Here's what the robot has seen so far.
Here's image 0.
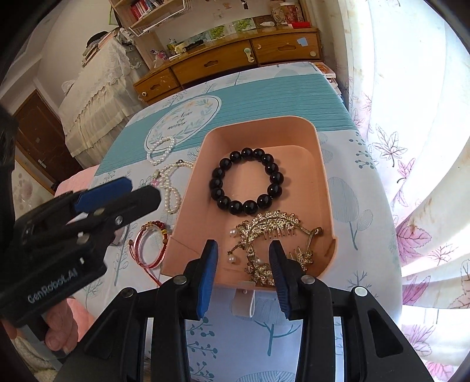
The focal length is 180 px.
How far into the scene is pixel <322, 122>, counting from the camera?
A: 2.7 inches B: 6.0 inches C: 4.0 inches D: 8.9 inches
D

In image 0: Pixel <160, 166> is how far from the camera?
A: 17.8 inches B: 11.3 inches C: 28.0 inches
B

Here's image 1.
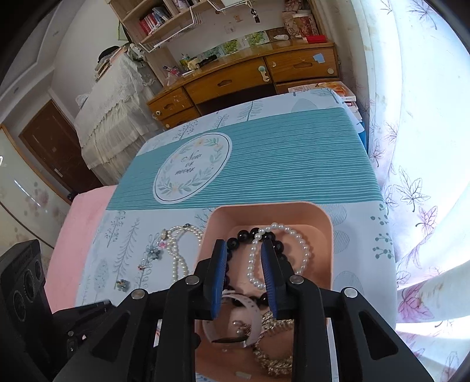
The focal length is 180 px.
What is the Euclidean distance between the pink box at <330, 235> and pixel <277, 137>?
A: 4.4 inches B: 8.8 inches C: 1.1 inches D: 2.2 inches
B

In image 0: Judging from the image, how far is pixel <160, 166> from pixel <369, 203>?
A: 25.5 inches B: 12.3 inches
B

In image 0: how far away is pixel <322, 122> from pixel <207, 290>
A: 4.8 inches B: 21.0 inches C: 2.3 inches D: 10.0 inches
D

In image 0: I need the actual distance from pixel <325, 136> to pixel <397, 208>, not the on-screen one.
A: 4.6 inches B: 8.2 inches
B

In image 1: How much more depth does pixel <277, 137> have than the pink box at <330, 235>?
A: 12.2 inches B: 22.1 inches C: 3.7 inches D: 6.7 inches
D

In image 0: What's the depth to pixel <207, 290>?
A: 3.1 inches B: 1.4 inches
A

